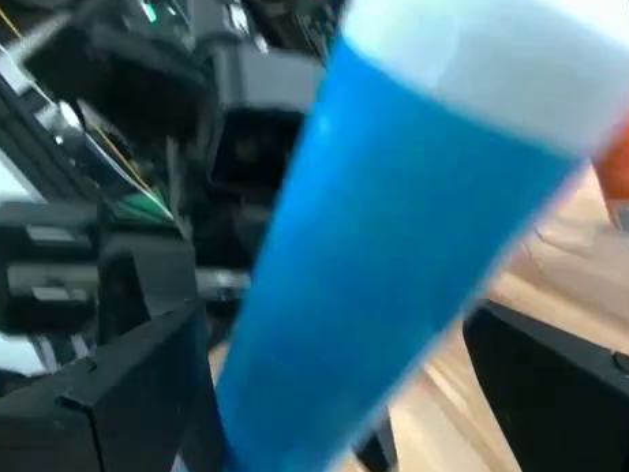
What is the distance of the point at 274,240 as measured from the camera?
0.093 m

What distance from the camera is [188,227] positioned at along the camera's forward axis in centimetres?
17.6

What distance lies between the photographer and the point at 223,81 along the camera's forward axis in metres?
0.154

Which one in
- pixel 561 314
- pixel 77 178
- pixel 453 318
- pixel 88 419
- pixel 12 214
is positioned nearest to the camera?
pixel 88 419

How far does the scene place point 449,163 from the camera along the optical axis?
6.7 cm

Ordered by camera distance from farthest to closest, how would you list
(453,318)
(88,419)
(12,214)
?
(12,214) > (453,318) > (88,419)

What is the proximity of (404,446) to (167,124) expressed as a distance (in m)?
0.301

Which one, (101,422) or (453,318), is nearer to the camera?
(101,422)

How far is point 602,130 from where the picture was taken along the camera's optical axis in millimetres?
63

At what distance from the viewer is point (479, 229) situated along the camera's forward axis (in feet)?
0.237

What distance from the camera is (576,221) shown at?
0.479 m

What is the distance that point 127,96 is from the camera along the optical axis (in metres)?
0.200

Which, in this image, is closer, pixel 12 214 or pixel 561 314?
pixel 12 214

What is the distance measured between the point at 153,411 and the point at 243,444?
4.6 centimetres

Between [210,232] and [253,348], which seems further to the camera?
[210,232]

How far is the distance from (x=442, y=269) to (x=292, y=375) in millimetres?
42

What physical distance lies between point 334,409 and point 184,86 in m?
0.170

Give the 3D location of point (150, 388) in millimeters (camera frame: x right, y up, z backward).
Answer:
(-28, -26, -75)

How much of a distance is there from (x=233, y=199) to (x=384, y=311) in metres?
0.112

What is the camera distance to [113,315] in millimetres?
139

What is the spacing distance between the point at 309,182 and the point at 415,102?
0.084ft

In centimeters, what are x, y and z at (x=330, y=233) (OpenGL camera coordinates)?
(0.3, 0.0, -8.1)

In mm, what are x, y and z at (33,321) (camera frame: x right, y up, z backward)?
(-104, -32, -160)
